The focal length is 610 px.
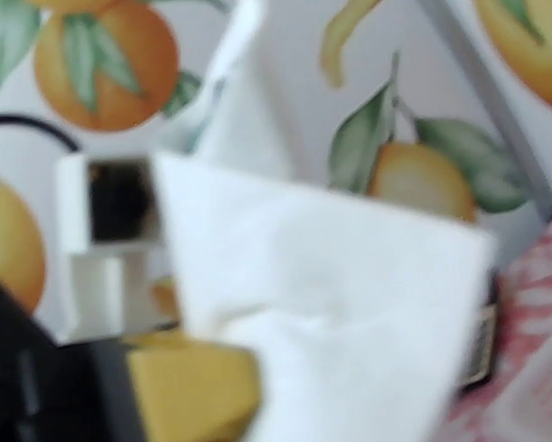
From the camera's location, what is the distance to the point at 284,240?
0.149 m

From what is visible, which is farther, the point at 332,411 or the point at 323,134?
the point at 323,134

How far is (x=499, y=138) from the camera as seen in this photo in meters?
0.876

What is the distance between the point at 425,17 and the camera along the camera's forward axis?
83.0 centimetres

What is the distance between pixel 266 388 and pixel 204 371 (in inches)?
0.71

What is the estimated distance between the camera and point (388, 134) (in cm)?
82.5

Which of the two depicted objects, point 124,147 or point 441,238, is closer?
point 441,238

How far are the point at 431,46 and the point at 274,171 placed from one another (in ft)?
2.478

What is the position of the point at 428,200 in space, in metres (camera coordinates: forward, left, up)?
(0.849, -0.221, 0.030)

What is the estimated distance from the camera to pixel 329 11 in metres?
0.791

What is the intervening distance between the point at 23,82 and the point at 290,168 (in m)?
0.637

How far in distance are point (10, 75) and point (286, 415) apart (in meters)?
0.671

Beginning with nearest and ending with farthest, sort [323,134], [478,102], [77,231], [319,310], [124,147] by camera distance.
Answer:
[319,310]
[77,231]
[124,147]
[323,134]
[478,102]

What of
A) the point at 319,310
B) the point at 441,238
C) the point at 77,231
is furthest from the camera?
the point at 77,231

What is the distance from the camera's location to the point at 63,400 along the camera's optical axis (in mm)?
200

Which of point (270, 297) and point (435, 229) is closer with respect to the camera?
point (435, 229)

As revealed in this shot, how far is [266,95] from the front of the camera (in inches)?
6.29

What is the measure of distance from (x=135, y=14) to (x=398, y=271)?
0.683 metres

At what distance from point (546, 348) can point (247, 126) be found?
15.32 inches

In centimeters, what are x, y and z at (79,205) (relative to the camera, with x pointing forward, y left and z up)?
(22.6, 7.6, 0.6)

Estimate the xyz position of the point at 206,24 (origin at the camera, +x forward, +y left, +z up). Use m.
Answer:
(0.748, 0.084, 0.253)

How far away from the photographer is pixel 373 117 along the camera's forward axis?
818mm

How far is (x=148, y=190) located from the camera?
238 mm
